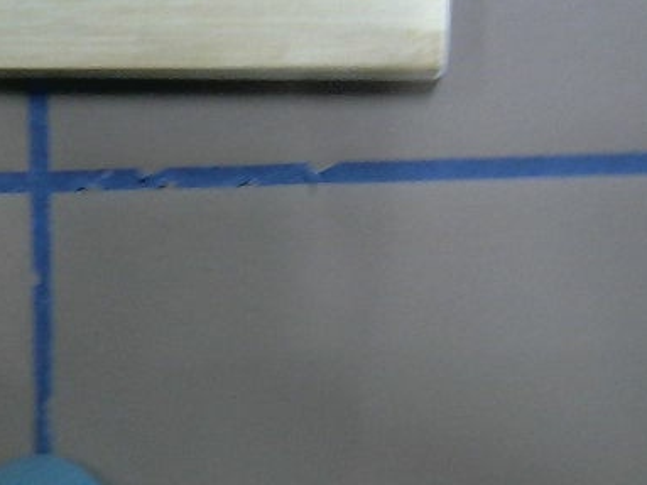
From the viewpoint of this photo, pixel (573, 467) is thirteen inches away.
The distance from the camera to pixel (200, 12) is thirteen inches.
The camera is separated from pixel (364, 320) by fourteen inches.
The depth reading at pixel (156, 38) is thirteen inches.
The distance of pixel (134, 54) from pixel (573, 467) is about ten inches.
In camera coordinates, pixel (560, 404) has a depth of thirteen inches.
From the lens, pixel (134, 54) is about fourteen inches away.
